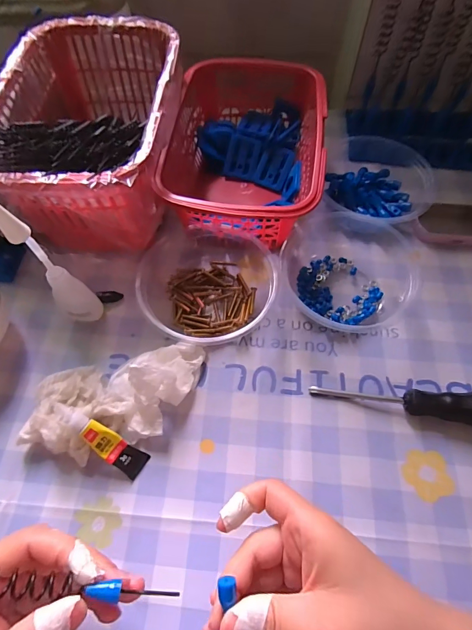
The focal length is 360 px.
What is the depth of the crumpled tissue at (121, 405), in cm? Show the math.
Opposite edges: (21, 429), (194, 386)
Real span ≈ 13.7 cm
Span in pixels = √((194 − 21)² + (429 − 386)²) = 178 px
Depth = focal length × real span / span in pixels = 360 × 13.7 / 178 = 27.7 cm
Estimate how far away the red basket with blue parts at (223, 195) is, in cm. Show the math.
Opposite edges: (270, 60), (270, 249)
Real span ≈ 19.7 cm
Span in pixels = 249 − 60 = 189 px
Depth = focal length × real span / span in pixels = 360 × 19.7 / 189 = 37.5 cm
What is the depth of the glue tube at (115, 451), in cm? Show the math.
Opposite edges: (71, 417), (143, 468)
Real span ≈ 6.6 cm
Span in pixels = √((143 − 71)² + (468 − 417)²) = 88 px
Depth = focal length × real span / span in pixels = 360 × 6.6 / 88 = 27.0 cm
